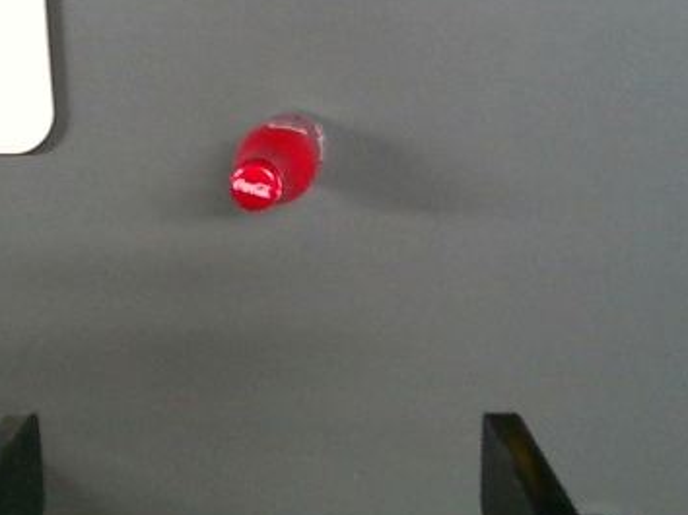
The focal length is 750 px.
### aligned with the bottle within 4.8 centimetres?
yes

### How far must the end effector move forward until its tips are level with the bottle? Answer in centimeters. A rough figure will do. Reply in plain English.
To be level with the bottle, the gripper must still advance 28 centimetres.

